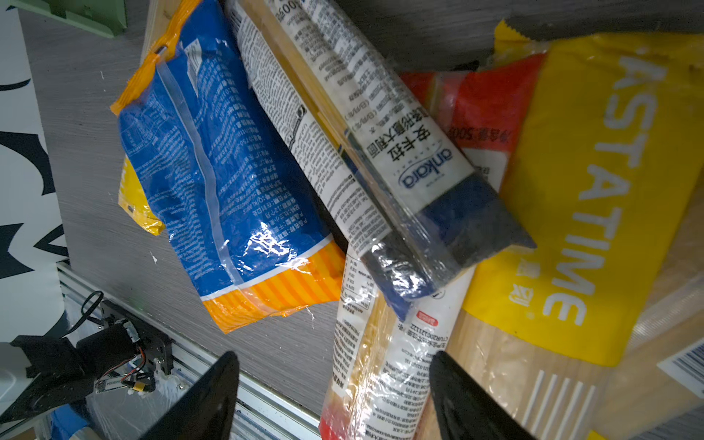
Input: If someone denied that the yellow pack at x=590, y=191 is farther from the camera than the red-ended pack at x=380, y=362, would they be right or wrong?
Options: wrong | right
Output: right
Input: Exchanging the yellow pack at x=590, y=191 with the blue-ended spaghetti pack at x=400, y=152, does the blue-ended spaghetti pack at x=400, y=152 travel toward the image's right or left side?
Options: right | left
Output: right
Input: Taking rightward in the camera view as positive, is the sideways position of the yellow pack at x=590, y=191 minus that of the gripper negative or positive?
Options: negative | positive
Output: positive
